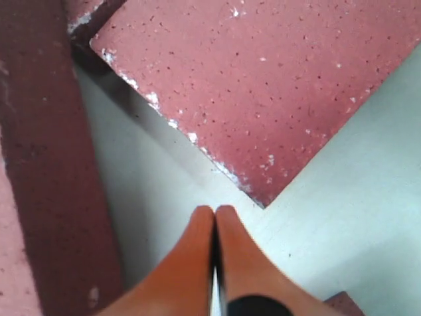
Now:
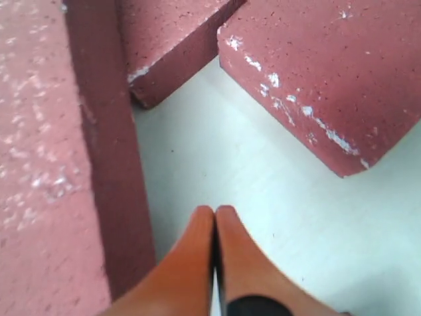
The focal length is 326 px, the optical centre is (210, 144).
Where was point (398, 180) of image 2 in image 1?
[394, 128]
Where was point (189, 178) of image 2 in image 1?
[153, 144]
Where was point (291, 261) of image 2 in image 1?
[272, 228]
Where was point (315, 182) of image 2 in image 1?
hidden
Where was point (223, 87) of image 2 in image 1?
hidden
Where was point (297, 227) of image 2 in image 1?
hidden
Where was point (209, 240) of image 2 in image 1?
on the gripper
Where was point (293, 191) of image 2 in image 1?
hidden
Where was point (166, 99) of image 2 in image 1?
hidden
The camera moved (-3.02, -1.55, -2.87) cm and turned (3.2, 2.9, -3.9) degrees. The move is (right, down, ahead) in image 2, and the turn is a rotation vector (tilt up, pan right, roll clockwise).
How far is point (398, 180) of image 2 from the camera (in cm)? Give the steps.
In image 1: (394, 128)
Lens distortion: small
Without the rotation = (394, 128) rotated by (-3.2, -2.9, 3.9) degrees = (373, 158)
Parallax in x = 373 − 398 = -25 px
Pixels from centre = 373 − 210 = 163 px
Depth = (focal length × move right − pixels from centre × move ahead) ÷ parallax = (326 × (-3.02) − 163 × (-2.87)) ÷ (-25) = (-984.52 − (-467.81)) ÷ (-25) = -516.71 ÷ (-25) = 20.7 cm
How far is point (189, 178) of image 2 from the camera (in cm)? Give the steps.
In image 1: (153, 144)
Lens distortion: small
Without the rotation = (153, 144) rotated by (-3.2, -2.9, 3.9) degrees = (135, 158)
Parallax in x = 135 − 189 = -54 px
Pixels from centre = 135 − 210 = -75 px
Depth = (focal length × move right − pixels from centre × move ahead) ÷ parallax = (326 × (-3.02) − (-75) × (-2.87)) ÷ (-54) = (-984.52 − 215.25) ÷ (-54) = -1199.77 ÷ (-54) = 22.2 cm
